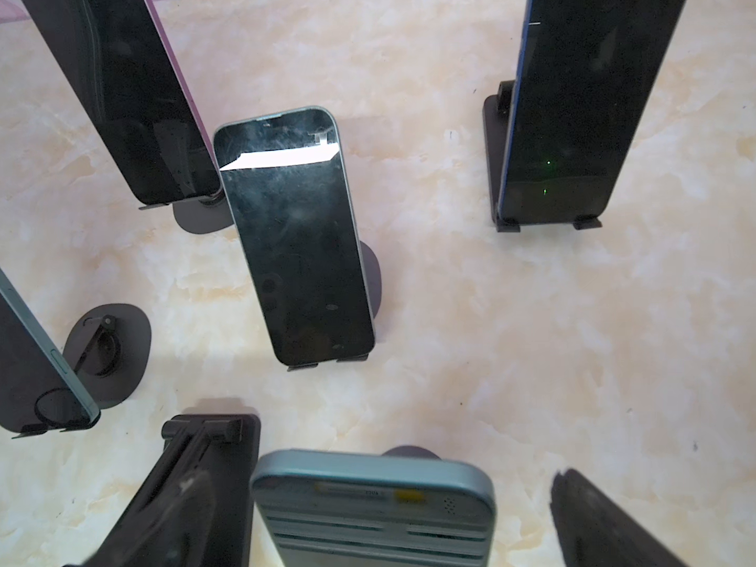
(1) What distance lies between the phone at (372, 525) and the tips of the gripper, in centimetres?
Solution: Something like 1.8 centimetres.
